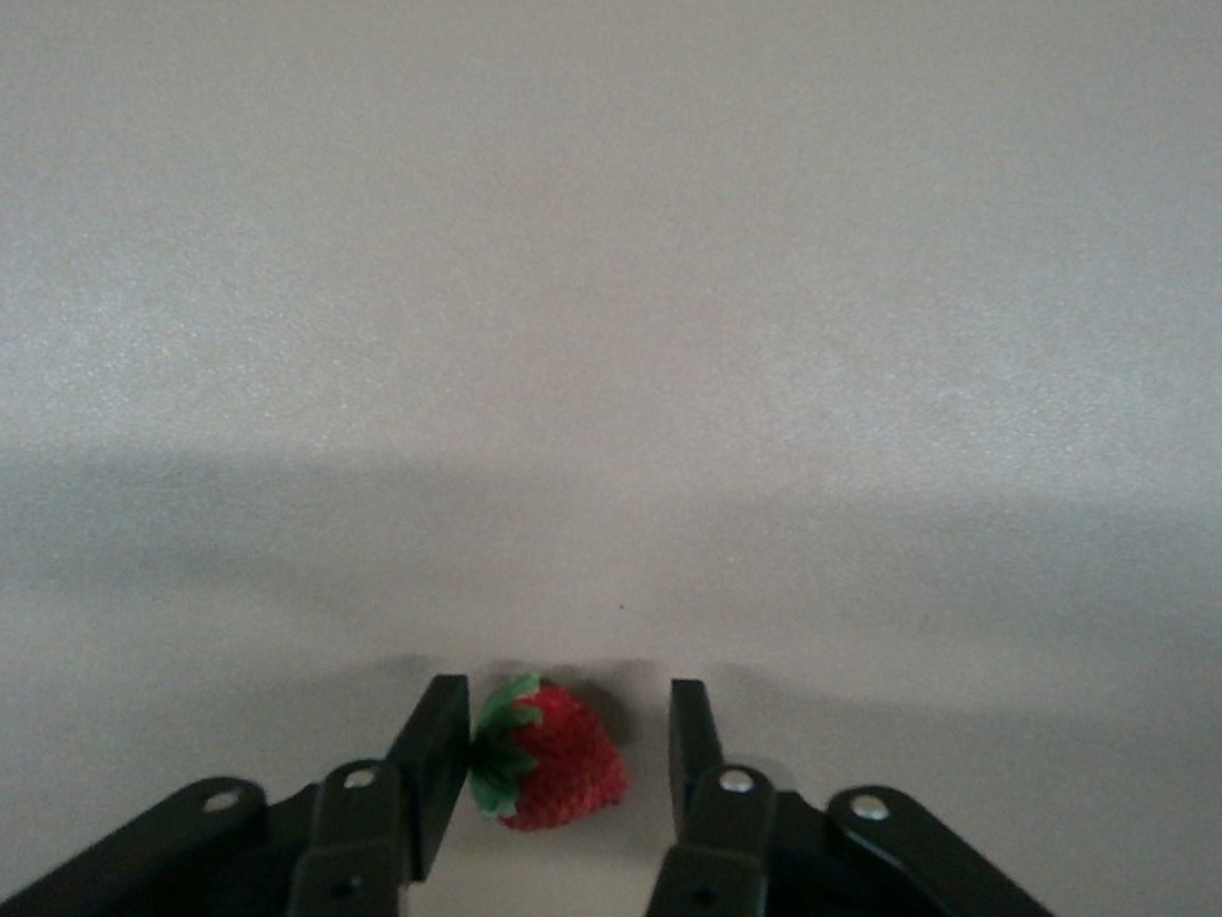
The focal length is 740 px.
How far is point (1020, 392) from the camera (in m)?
0.174
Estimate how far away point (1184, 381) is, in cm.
17.4
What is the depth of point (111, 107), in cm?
17.1
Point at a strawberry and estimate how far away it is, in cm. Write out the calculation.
Pixel: (545, 759)
Edges: (509, 684), (565, 821)
Size in the image = sqrt((565 - 509)**2 + (821 - 684)**2) = 148 px
True size ~ 3.1 cm
Depth = focal length * true size / size in the image = 740 * 3.1 / 148 = 15.5 cm
